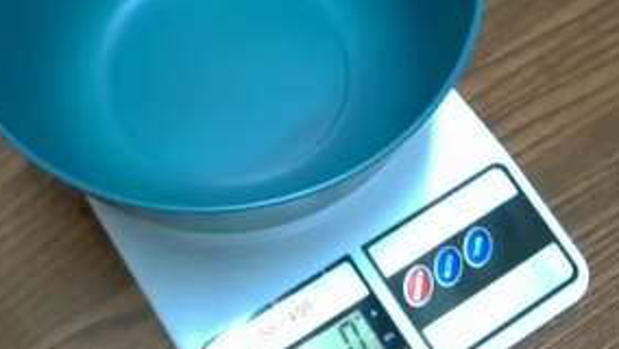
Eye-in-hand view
What distance separates point (266,208) from the camera (cm)? Answer: Estimated at 19.4 cm.
How far does point (371,149) lie from the point of view of this shot (cm)? Answer: Maybe 24.9 cm.
depth of point (232,29)
[cm] Answer: About 29.4 cm from the camera.
